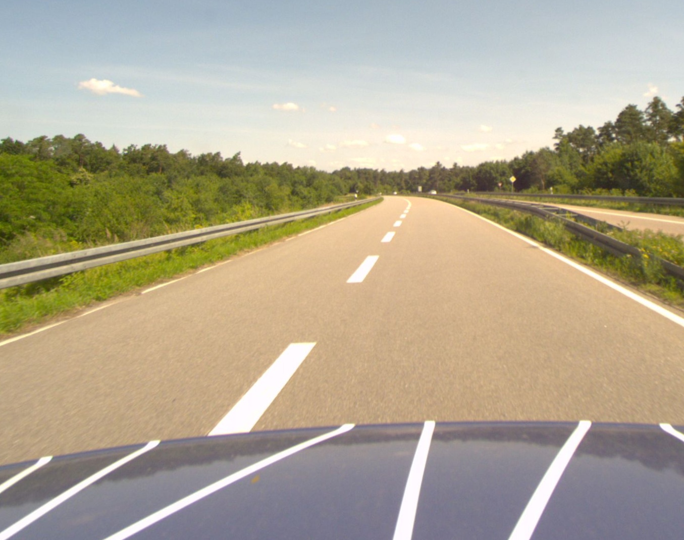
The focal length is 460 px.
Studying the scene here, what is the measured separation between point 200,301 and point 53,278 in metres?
1.94

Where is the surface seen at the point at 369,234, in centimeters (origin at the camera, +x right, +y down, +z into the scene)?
(119, -135, 1747)

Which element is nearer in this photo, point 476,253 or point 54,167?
point 476,253

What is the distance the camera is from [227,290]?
8.89m

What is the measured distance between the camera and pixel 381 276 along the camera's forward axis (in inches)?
355

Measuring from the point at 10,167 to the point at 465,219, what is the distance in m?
37.8

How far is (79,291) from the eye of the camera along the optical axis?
26.3 feet

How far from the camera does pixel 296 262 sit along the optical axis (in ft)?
38.4

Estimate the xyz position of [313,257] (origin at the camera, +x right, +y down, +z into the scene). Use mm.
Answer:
(-601, -372, 12382)

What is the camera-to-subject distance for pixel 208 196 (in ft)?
267

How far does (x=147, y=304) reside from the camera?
8.20m

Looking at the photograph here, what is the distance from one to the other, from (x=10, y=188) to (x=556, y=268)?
144 feet

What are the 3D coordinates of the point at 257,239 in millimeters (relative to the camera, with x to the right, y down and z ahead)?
(-2405, -974, 14862)

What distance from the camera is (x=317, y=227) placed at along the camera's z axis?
20.9m

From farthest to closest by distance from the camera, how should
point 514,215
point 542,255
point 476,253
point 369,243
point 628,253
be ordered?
1. point 514,215
2. point 369,243
3. point 476,253
4. point 542,255
5. point 628,253

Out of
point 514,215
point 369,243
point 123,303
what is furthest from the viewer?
point 514,215

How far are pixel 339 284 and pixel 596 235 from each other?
6104 mm

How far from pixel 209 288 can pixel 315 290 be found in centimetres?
214

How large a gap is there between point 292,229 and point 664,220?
1448cm

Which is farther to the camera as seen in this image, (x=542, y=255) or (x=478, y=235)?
(x=478, y=235)

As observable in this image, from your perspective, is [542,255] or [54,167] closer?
[542,255]

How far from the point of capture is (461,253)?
1112 cm

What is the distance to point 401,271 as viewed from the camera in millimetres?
9381
